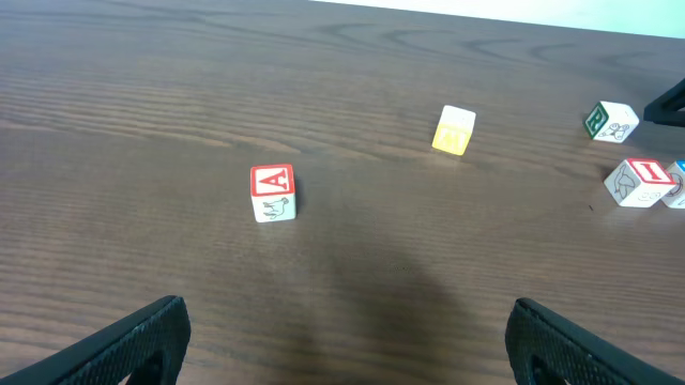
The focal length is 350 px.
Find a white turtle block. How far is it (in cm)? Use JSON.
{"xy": [612, 121], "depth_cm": 34.0}
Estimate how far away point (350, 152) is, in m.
0.318
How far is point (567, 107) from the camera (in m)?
0.397
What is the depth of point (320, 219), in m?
0.266
